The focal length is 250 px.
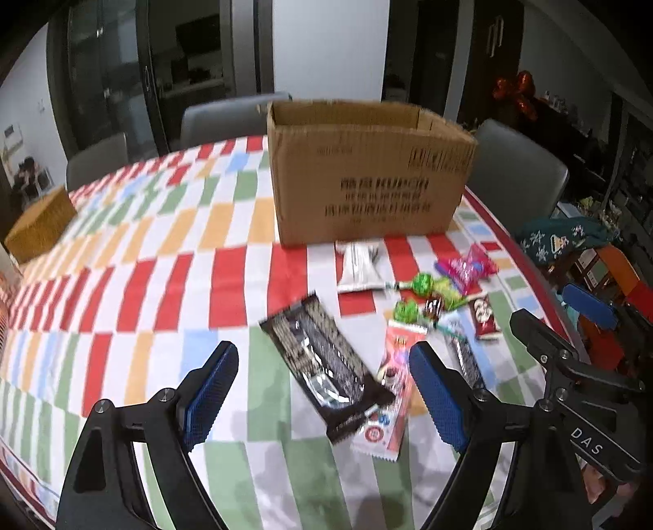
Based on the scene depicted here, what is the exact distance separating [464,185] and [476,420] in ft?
0.935

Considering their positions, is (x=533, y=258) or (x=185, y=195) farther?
(x=533, y=258)

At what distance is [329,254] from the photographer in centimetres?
30.0

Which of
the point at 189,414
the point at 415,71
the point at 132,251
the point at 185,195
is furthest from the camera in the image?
the point at 415,71

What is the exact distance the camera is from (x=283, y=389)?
0.197m

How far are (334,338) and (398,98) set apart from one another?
12.002 ft

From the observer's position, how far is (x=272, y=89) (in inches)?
40.71

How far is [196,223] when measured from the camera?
340 mm

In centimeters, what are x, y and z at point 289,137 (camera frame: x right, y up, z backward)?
(-3.0, 12.2, -19.3)

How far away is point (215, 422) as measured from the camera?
0.173m

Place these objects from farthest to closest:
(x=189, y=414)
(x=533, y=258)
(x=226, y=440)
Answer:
(x=533, y=258) > (x=226, y=440) > (x=189, y=414)

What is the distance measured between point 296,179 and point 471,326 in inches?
9.45

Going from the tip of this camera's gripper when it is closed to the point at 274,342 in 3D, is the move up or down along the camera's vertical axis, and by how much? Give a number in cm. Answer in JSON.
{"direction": "down", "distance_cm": 2.4}

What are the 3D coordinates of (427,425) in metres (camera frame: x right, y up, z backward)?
(0.090, -0.127, -0.176)

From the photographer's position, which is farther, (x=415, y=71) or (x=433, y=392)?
(x=415, y=71)

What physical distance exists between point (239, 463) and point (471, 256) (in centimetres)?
33.1

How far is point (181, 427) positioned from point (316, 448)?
0.143 m

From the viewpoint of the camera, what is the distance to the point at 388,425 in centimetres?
17.0

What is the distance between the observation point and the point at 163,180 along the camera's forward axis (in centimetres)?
44.7

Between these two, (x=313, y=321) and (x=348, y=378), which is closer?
(x=348, y=378)

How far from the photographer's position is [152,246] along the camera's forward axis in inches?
12.12

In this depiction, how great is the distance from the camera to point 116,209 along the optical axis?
0.385 m

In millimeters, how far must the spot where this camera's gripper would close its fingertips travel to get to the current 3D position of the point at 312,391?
76

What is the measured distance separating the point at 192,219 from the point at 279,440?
1.087 feet

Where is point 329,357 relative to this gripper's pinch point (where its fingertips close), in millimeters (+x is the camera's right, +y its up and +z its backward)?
(5, -31, -68)

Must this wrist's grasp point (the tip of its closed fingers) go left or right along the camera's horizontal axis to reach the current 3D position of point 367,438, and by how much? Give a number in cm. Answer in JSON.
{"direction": "right", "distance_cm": 3.5}

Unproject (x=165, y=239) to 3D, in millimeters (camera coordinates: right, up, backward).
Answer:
(-235, 57, -319)
